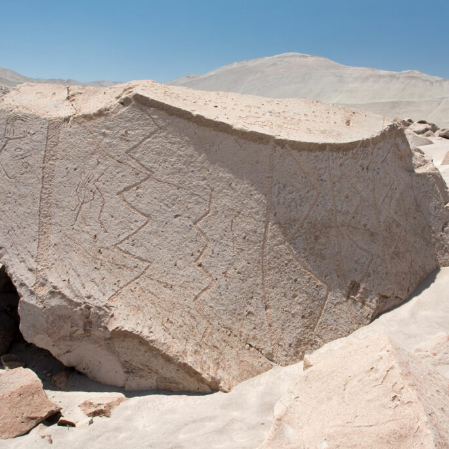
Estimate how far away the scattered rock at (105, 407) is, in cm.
219.7
